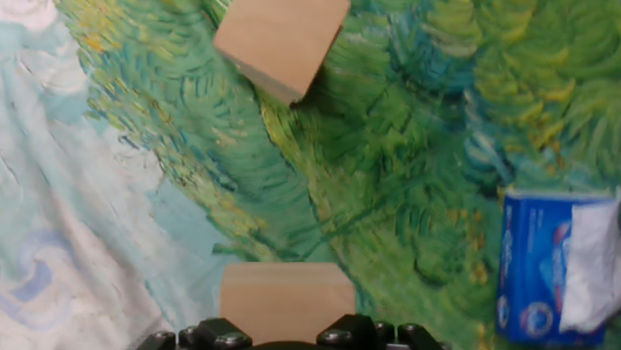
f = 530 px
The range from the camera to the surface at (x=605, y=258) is 516 mm.
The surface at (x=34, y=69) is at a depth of 518 mm.
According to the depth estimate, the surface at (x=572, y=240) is 514 mm from the camera.
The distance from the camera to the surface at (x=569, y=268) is 515 mm.
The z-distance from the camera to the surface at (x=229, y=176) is 537 mm.
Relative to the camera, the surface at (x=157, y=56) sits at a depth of 524 mm.
